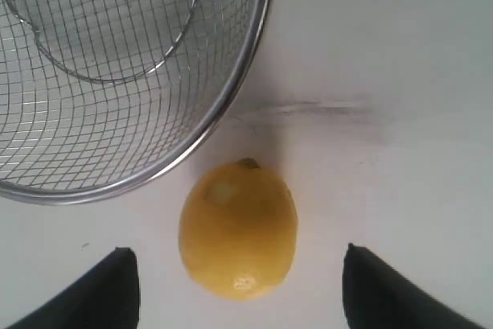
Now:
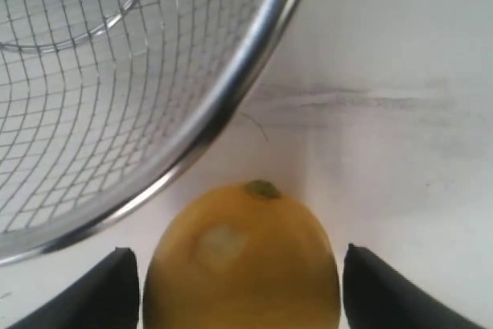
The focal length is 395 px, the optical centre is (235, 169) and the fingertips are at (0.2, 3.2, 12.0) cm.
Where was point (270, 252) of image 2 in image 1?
[250, 194]
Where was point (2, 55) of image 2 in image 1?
[91, 85]
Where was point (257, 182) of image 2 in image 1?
[246, 159]
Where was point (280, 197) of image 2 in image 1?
[258, 167]
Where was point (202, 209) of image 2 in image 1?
[213, 175]
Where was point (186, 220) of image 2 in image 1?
[204, 182]
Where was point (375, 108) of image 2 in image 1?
[324, 114]
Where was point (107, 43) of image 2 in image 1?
[155, 77]
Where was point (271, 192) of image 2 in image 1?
[253, 164]
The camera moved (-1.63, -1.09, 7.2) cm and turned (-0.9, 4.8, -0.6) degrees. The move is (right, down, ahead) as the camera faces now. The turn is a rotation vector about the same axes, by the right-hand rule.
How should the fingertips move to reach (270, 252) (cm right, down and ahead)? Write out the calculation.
Same point in image 1: (250, 194)
Lens distortion: small
Corrected for the turn = (250, 194) rotated by (0.9, -4.8, 0.6) degrees = (217, 188)
Shift in y = 188 - 252 = -64 px
Pixels from centre = 188 - 169 = 19 px
Depth = (focal length · move down - pixels from centre · move ahead) / shift = (395 · (-1.09) - 19 · 7.2) / (-64) = (-430.55 - 136.8) / (-64) = -567.35 / (-64) = 8.9 cm
Right of the camera = (x - centre x) · depth / focal length = (270 - 235) · 8.9 / 395 = 0.8 cm
Down from the camera = (y - centre y) · depth / focal length = (252 - 169) · 8.9 / 395 = 1.9 cm
Offset = (right, down, depth) - fingertips = (0.8, 1.9, 8.9) - (0.2, 3.2, 12.0) = (0.6, -1.3, -3.1) cm
Between the fingers? no
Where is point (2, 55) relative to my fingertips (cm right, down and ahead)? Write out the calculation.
Same point in image 1: (91, 85)
Lens distortion: small
Corrected for the turn = (91, 85) rotated by (0.9, -4.8, 0.6) degrees = (53, 74)
Shift in x = 53 - 2 = 51 px
Pixels from centre = 53 - 235 = -182 px
Depth = (focal length · move right - pixels from centre · move ahead) / shift = (395 · (-1.63) - (-182) · 7.2) / 51 = (-643.85 - (-1310.4)) / 51 = 666.55 / 51 = 13.1 cm
Right of the camera = (x - centre x) · depth / focal length = (2 - 235) · 13.1 / 395 = -7.7 cm
Down from the camera = (y - centre y) · depth / focal length = (55 - 169) · 13.1 / 395 = -3.8 cm
Offset = (right, down, depth) - fingertips = (-7.7, -3.8, 13.1) - (0.2, 3.2, 12.0) = (-7.9, -7.0, 1.1) cm
Between the fingers? no
